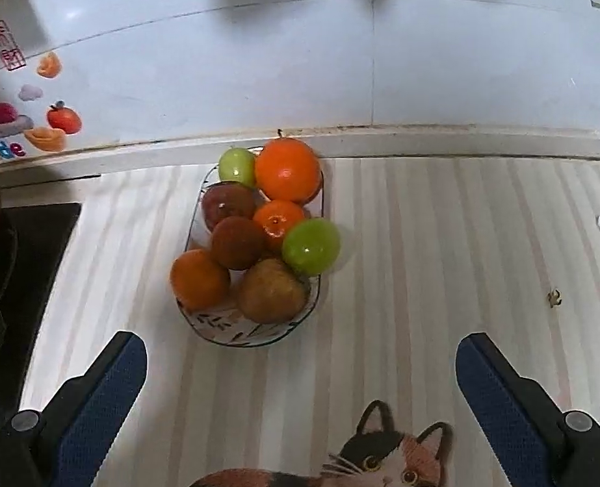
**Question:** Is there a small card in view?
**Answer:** Nope

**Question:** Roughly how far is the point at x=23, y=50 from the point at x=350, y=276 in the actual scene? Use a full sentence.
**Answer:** The segment joining the point at x=23, y=50 and the point at x=350, y=276 has a length of 510 mm.

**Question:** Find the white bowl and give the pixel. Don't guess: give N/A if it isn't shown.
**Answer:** x=238, y=332

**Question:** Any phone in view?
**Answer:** Nope

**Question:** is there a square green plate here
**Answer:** Nope

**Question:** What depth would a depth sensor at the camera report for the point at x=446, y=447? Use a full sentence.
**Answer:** As far as I can tell, the point at x=446, y=447 is 329 mm from the camera.

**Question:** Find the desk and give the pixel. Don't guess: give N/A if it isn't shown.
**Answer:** x=465, y=251

